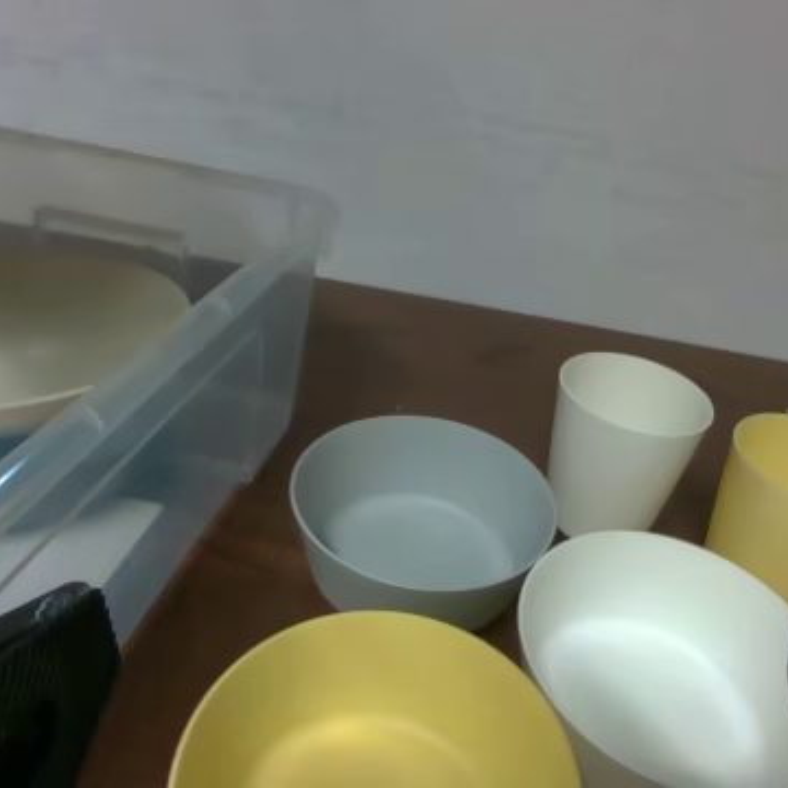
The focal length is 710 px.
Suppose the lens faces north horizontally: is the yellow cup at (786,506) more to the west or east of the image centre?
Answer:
east
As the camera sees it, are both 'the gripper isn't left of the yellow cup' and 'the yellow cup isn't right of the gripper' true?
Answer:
no
